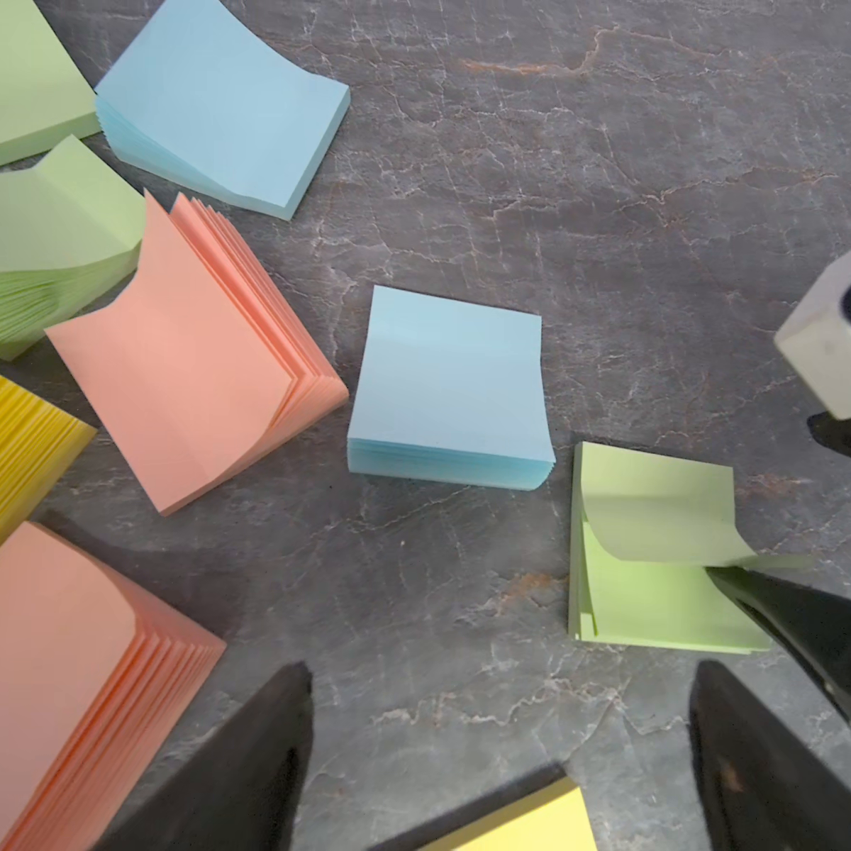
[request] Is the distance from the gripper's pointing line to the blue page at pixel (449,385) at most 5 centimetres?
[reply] Yes.
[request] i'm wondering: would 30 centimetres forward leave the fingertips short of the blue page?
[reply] No.
